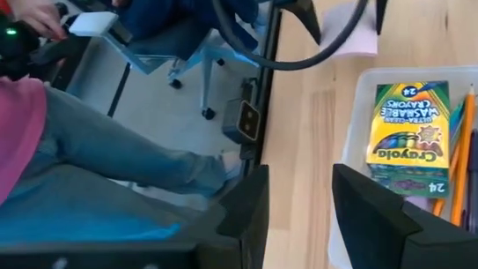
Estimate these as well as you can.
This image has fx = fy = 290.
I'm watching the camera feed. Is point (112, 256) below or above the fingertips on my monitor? Point (112, 256) appears below the fingertips in the shot.
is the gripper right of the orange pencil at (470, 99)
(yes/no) No
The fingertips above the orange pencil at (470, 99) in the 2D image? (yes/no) No.
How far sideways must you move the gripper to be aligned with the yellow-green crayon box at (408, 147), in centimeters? The left/right gap between the gripper fingers and the yellow-green crayon box at (408, 147) measures 11.3 cm right.
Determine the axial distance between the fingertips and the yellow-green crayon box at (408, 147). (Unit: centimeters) Looking down the gripper's axis, the fingertips are behind the yellow-green crayon box at (408, 147) by 14.9 cm.
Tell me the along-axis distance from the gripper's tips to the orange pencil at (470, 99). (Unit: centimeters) Looking down the gripper's axis, the fingertips are behind the orange pencil at (470, 99) by 18.3 cm.
